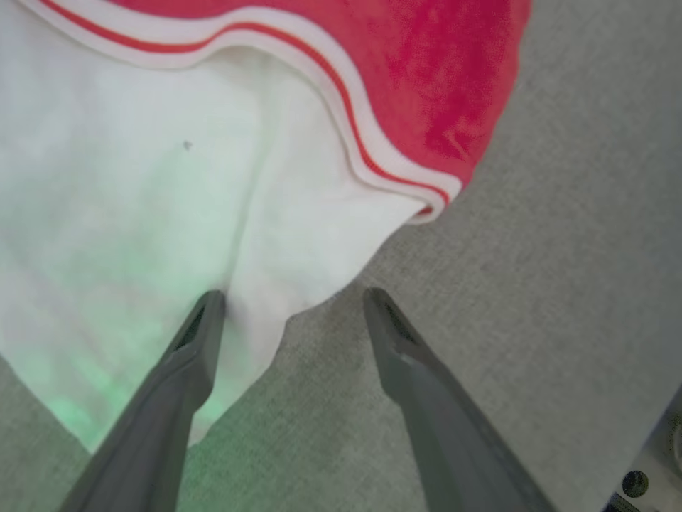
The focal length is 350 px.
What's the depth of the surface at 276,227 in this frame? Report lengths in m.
about 0.107m
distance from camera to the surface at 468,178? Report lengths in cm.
about 12.5cm
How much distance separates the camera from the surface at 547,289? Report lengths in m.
about 0.134m
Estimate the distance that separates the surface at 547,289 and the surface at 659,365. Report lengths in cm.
about 5.8cm
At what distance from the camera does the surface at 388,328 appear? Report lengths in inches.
about 3.6in
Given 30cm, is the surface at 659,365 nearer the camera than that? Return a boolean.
true
